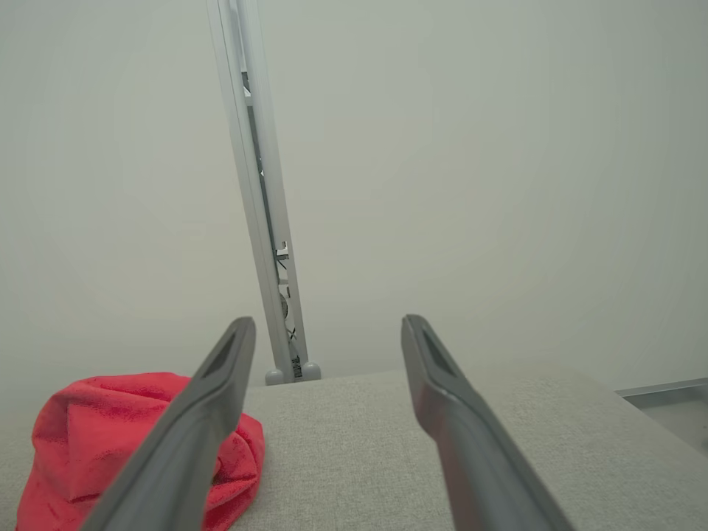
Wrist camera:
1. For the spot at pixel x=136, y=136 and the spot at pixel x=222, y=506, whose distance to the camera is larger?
the spot at pixel x=136, y=136
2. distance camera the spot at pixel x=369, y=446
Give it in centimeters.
31.5 centimetres
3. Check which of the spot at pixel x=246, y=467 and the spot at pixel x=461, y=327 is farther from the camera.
the spot at pixel x=461, y=327
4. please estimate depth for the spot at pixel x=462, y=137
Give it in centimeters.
66.9 centimetres
